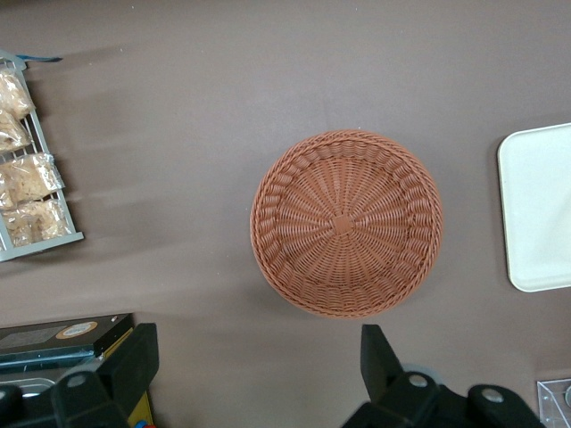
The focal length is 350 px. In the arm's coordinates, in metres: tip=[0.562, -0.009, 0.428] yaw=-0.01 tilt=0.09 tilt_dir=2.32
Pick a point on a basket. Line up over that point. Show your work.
Basket: pixel (346, 222)
Where the gripper would land: (295, 225)
Gap right in the picture ≈ 0.084 m
Gap up in the picture ≈ 0.004 m
Picture right, in the arm's axes = (cos(yaw), sin(yaw)) = (cos(-0.01), sin(-0.01)) = (1.000, -0.010)
Picture up, in the arm's axes = (-sin(yaw), cos(yaw)) = (0.010, 1.000)
Move = gap right × picture right + gap up × picture up = 0.084 × (1.000, -0.010) + 0.004 × (0.010, 1.000) = (0.084, 0.003) m
New position = tip + move = (0.562, -0.009) + (0.084, 0.003) = (0.646, -0.006) m
Distance to move = √(0.084² + 0.003²) = 0.084 m
Lined up before the move (within 0.02 m)? 0.084 ≥ 0.02, so no
